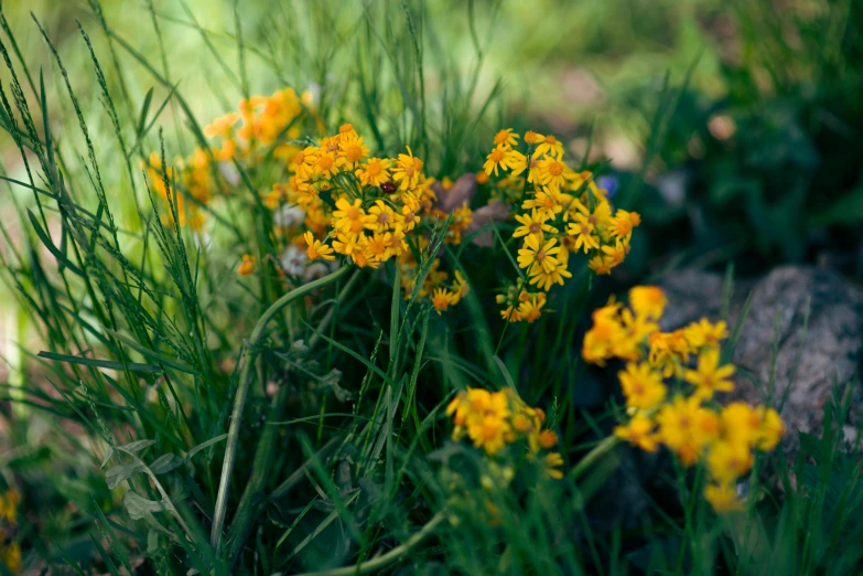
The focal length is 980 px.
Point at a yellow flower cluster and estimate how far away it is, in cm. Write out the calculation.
Pixel: (681, 392)
Opposite edges: (611, 304), (745, 471)
Size in the image = sqrt((745 - 611)^2 + (471 - 304)^2) = 214 px
Actual size: about 8.2 cm
Distance from the camera = focal length * actual size / size in the image = 980 * 8.2 / 214 = 37.6 cm
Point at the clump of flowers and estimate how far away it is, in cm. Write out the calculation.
Pixel: (366, 214)
Opposite edges: (289, 170), (467, 285)
Size in the image = sqrt((467 - 289)^2 + (285 - 170)^2) = 212 px
Actual size: about 9.8 cm
Distance from the camera = focal length * actual size / size in the image = 980 * 9.8 / 212 = 45.3 cm
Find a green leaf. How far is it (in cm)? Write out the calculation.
Pixel: (100, 363)
Opposite edges: (36, 354), (161, 371)
Size in the image = sqrt((161 - 36)^2 + (371 - 354)^2) = 126 px
Actual size: about 5.7 cm
Distance from the camera = focal length * actual size / size in the image = 980 * 5.7 / 126 = 44.3 cm
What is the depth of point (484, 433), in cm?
38.1
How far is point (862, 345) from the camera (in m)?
0.537
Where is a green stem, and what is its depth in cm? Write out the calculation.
Pixel: (245, 392)
Opposite edges: (209, 540), (342, 266)
Size in the image = sqrt((342 - 209)^2 + (540 - 266)^2) = 305 px
Actual size: about 13.9 cm
Distance from the camera = focal length * actual size / size in the image = 980 * 13.9 / 305 = 44.7 cm
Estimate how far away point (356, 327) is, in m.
0.533
